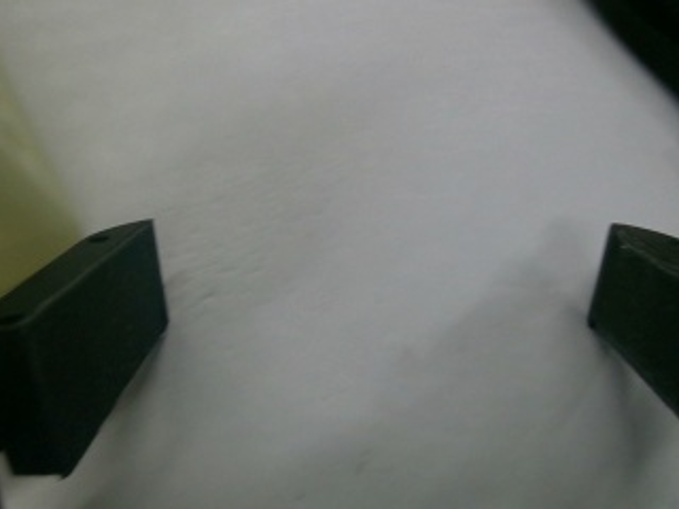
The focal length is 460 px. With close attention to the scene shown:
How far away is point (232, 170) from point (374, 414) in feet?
0.217

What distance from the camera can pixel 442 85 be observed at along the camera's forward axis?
0.411 ft

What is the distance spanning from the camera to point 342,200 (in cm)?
11.0

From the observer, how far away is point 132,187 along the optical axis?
112 mm

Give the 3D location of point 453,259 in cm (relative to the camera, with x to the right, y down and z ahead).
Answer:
(2.6, 0.1, 10.3)

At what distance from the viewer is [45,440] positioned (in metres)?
0.061

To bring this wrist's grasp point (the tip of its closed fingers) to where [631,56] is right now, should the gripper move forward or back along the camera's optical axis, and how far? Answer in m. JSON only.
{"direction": "forward", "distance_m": 0.020}

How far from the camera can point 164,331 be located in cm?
9.6

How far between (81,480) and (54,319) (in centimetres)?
4.2

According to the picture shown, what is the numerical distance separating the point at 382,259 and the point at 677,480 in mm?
70

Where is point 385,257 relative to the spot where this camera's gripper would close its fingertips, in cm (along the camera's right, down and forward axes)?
(-0.2, -0.1, -0.8)

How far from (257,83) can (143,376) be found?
80 mm

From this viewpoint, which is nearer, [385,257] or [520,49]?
[385,257]

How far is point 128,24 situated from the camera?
135 millimetres

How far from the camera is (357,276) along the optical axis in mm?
102

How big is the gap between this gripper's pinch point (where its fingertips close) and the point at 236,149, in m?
0.048

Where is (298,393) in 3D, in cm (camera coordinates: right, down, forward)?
(-0.8, 2.8, 9.2)

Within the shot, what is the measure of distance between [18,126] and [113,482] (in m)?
0.078

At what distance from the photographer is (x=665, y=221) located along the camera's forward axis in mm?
108

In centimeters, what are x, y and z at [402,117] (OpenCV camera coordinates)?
(1.6, -3.6, 12.1)

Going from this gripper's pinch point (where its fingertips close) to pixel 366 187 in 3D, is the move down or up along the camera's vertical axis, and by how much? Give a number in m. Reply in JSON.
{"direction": "up", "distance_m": 0.018}

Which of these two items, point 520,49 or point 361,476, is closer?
point 361,476

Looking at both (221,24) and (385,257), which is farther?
(221,24)

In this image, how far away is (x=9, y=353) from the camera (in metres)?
0.057

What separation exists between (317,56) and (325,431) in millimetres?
99
